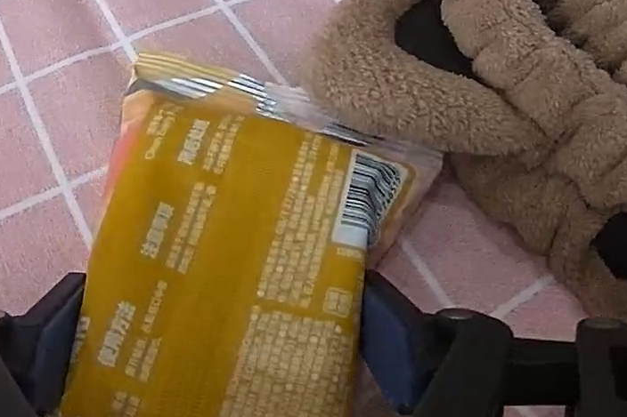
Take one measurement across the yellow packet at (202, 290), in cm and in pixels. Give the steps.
Real span ≈ 5.6 cm
Edges: (88, 263), (359, 328)
Span in pixels = √((359 - 88)² + (328 - 263)²) = 279 px
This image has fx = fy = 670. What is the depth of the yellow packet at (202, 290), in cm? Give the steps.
Depth = focal length × real span / span in pixels = 670 × 5.6 / 279 = 13.4 cm
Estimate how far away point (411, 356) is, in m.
0.105
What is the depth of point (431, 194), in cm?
18.9
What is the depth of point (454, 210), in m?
0.186
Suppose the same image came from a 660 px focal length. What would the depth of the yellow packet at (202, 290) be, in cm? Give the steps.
Depth = focal length × real span / span in pixels = 660 × 5.6 / 279 = 13.2 cm
